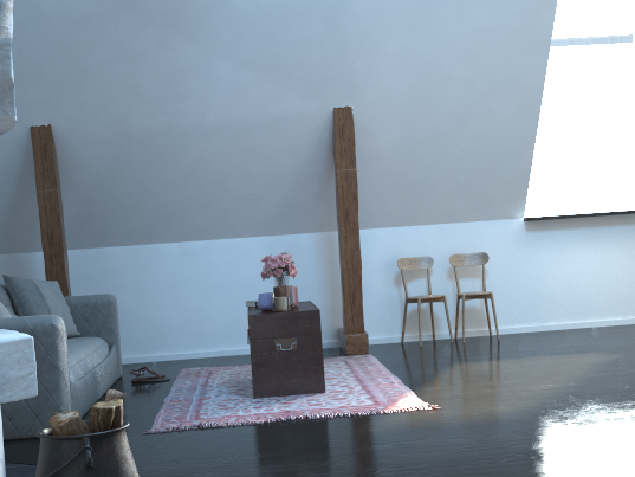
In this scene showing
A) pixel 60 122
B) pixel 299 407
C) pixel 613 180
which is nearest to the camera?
pixel 299 407

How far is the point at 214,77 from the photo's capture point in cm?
755

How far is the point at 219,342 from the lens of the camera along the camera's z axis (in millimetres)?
8538

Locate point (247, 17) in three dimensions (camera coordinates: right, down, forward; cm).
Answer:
(-48, -153, 727)

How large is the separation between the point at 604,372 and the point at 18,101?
14.5ft

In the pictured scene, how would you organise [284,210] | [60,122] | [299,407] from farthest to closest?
[284,210]
[60,122]
[299,407]

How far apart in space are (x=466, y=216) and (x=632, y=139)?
17.6 meters

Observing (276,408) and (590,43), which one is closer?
(276,408)

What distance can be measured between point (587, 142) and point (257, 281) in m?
17.9

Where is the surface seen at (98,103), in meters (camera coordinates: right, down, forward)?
(-1.58, -0.97, 7.60)

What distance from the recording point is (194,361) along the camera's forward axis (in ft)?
27.2

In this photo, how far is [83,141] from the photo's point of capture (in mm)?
7800

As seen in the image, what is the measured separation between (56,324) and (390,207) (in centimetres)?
377

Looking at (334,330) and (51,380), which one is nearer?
(51,380)

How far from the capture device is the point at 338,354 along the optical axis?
807 cm

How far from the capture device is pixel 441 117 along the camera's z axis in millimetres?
7970

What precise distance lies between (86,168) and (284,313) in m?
2.59

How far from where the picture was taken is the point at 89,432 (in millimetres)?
3614

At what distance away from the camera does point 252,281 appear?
8563 mm

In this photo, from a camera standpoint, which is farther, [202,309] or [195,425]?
[202,309]

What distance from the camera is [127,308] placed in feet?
27.9

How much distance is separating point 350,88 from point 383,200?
1117 mm

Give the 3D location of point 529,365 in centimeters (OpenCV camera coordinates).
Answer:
(136, 81, 671)
